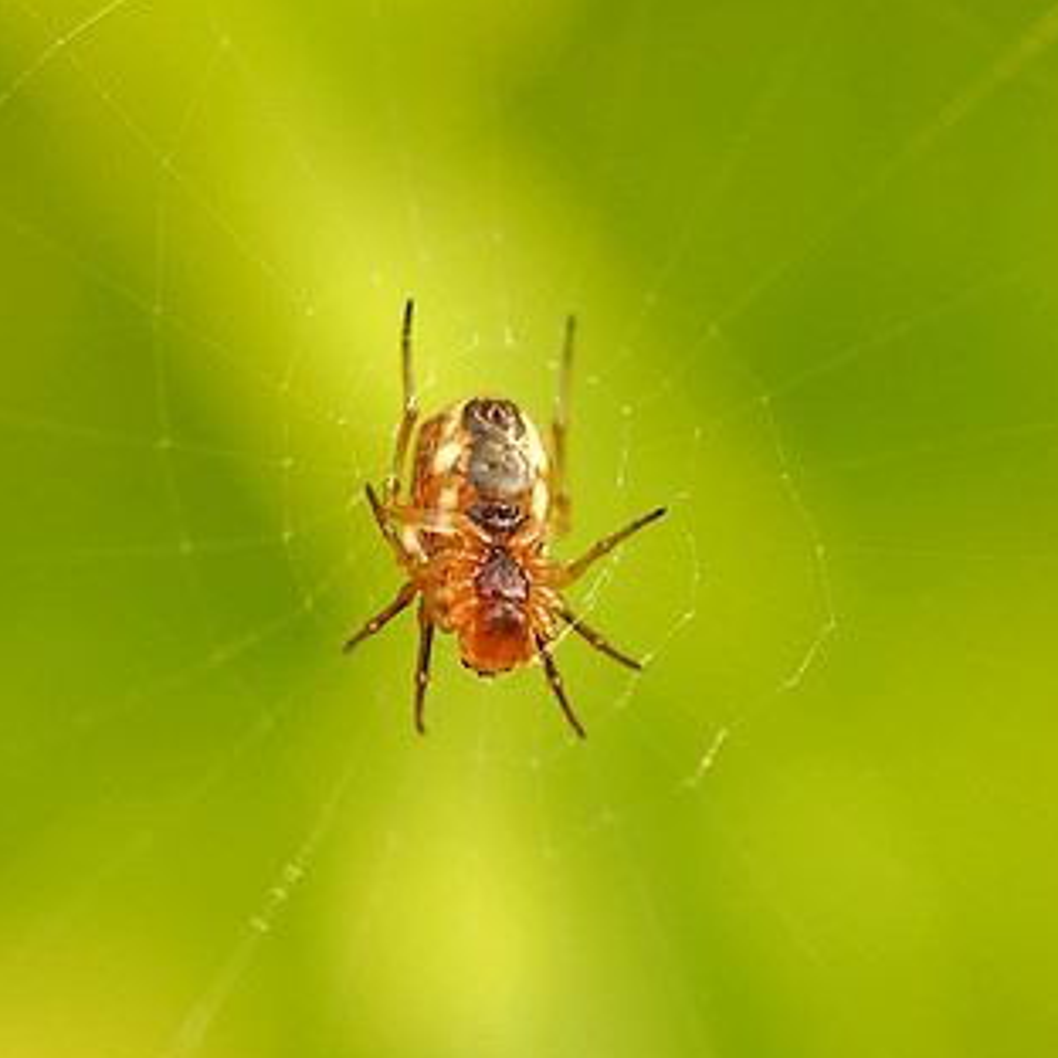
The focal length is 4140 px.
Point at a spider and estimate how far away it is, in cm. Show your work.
Location: (486, 534)
Endpoints: (412, 303), (574, 730)
Span in the image = √((574 − 412)² + (730 − 303)²) = 457 px
Actual span ≈ 1.3 cm
Distance = focal length × actual span / span in the image = 4140 × 1.3 / 457 = 11.8 cm
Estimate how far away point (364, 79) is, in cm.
10.2
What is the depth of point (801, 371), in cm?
10.1
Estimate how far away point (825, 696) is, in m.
0.103
